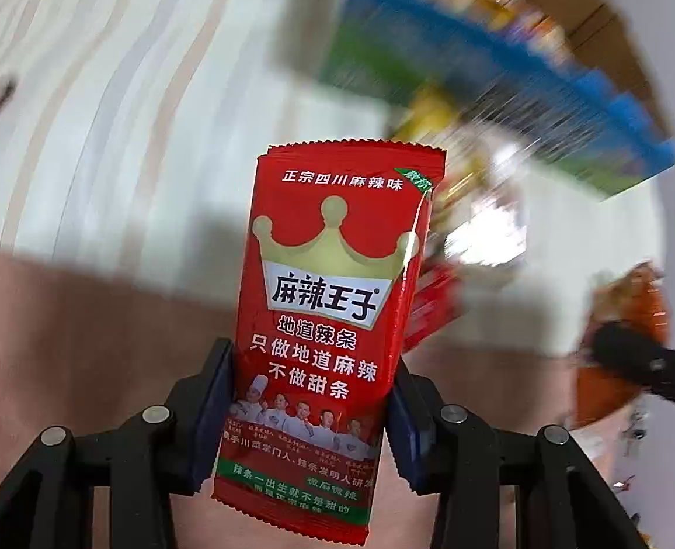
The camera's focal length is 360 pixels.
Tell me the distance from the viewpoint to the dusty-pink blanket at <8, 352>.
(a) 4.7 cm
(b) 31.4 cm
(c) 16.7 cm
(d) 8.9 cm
c
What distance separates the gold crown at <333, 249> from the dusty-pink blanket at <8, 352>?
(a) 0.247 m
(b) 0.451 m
a
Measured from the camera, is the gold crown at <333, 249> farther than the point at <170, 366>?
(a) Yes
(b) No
b
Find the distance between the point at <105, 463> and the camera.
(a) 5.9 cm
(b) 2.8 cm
a
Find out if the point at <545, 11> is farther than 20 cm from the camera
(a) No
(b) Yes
b
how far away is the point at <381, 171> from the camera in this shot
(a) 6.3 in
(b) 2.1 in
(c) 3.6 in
c
